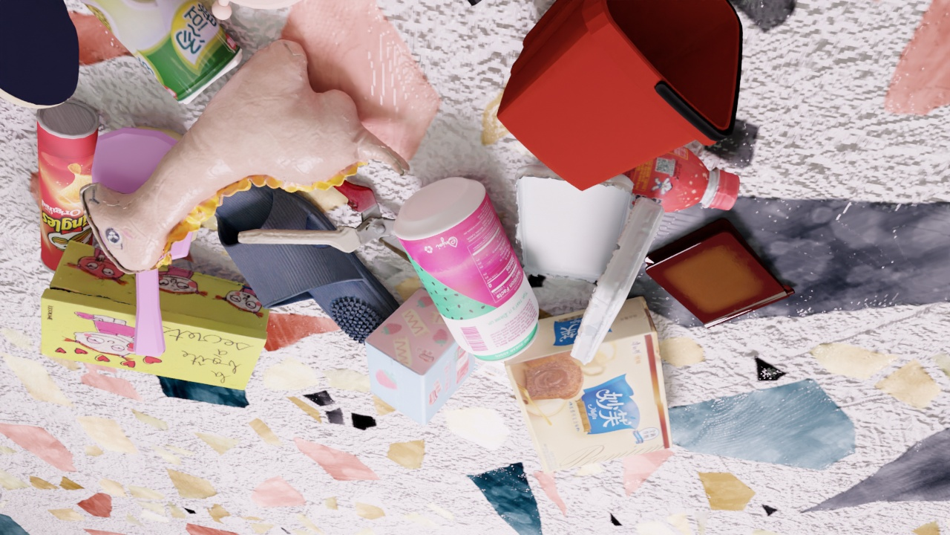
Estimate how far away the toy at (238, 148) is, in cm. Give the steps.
Opposite edges: (82, 208), (355, 104)
Physical size ≈ 25.4 cm
Apparent size = sqrt((355 - 82)^2 + (208 - 104)^2) = 292 px
Focal length ≈ 680 px
Distance = focal length * physical size / apparent size = 680 * 25.4 / 292 = 59.2 cm
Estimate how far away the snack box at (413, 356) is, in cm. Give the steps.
Opposite edges: (373, 393), (446, 324)
Physical size ≈ 10.7 cm
Apparent size = sqrt((446 - 373)^2 + (393 - 324)^2) = 100 px
Distance = focal length * physical size / apparent size = 680 * 10.7 / 100 = 72.8 cm
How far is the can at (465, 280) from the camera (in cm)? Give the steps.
Opposite edges: (427, 185), (512, 357)
Physical size ≈ 17.7 cm
Apparent size = sqrt((512 - 427)^2 + (357 - 185)^2) = 192 px
Distance = focal length * physical size / apparent size = 680 * 17.7 / 192 = 62.7 cm
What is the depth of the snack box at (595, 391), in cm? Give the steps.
Opposite edges: (516, 398), (662, 365)
Physical size ≈ 16.2 cm
Apparent size = sqrt((662 - 516)^2 + (398 - 365)^2) = 150 px
Distance = focal length * physical size / apparent size = 680 * 16.2 / 150 = 73.4 cm
